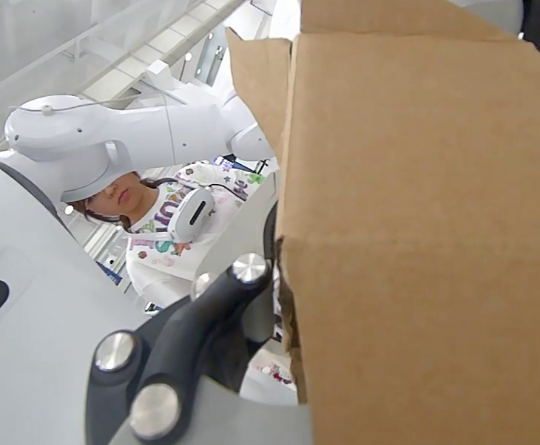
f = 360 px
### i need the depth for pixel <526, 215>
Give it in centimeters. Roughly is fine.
7 centimeters

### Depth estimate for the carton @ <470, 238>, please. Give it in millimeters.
66 millimeters

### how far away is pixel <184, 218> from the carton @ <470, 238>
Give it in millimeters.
907 millimeters

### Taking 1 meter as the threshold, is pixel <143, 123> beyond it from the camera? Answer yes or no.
no

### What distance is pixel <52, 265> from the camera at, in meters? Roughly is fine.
0.38 meters

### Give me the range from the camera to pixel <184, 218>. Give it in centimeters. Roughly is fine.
94 centimeters

